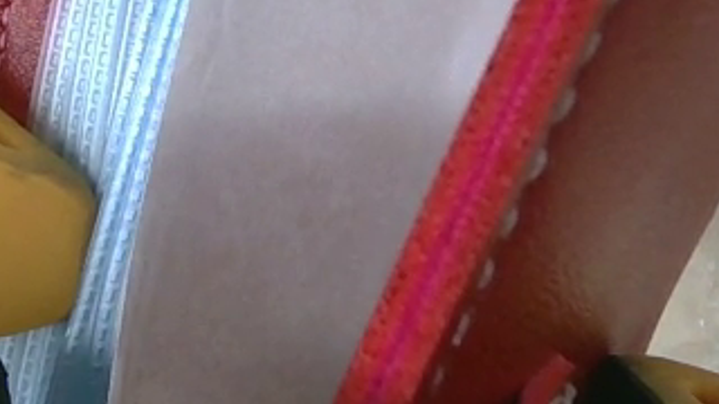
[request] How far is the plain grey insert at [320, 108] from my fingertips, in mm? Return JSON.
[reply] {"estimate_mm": 31}
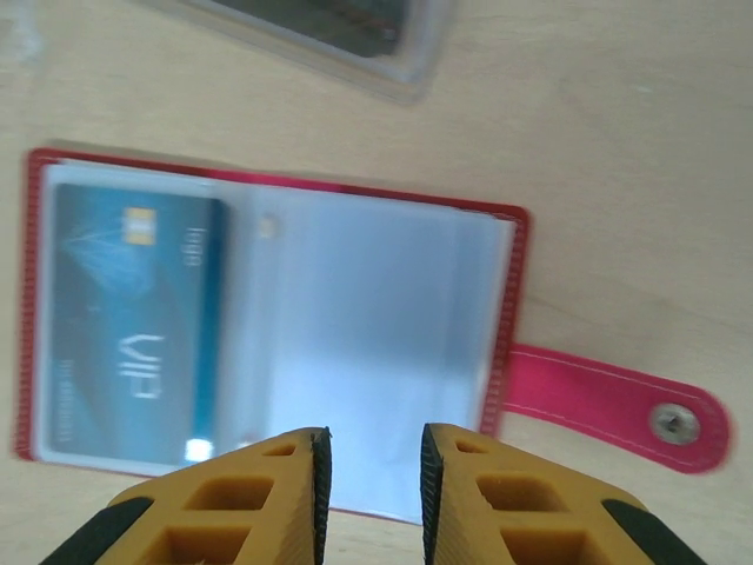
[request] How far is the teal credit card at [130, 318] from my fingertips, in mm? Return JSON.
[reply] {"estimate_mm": 96}
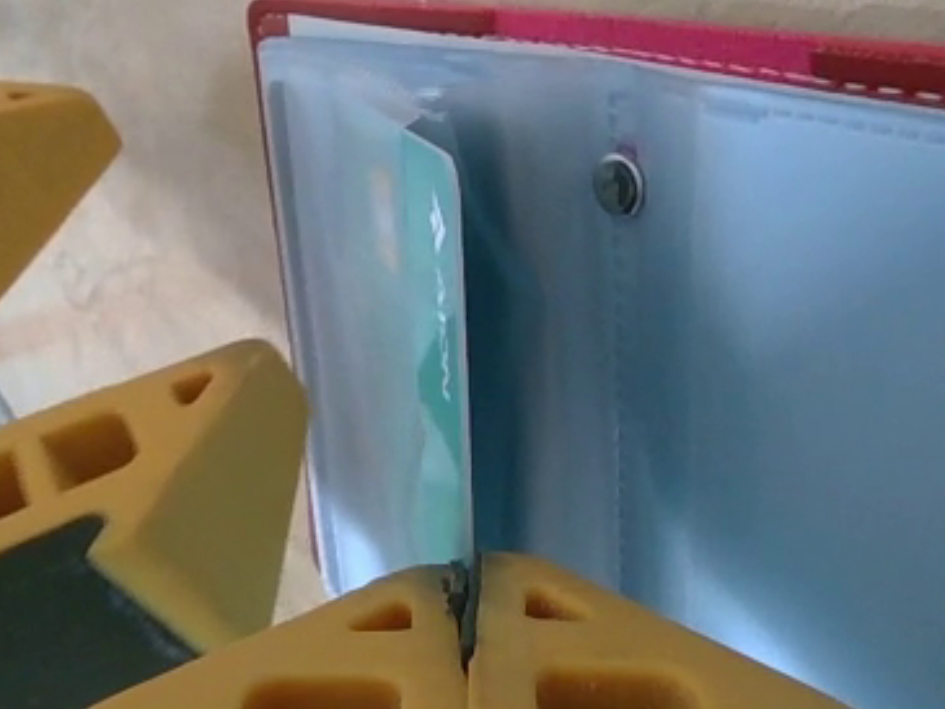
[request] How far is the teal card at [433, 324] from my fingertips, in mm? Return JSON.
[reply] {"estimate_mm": 27}
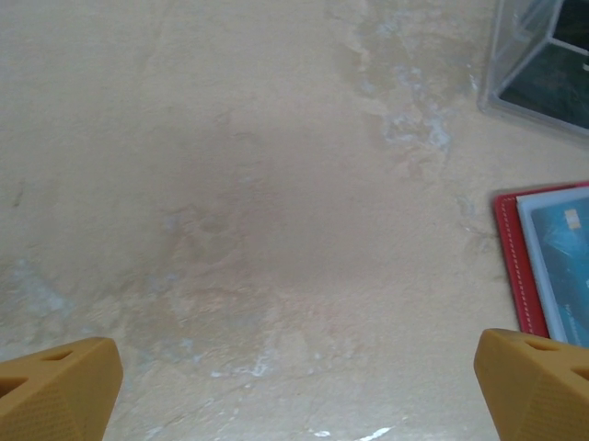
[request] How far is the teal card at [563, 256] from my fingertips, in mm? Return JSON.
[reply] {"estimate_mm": 185}
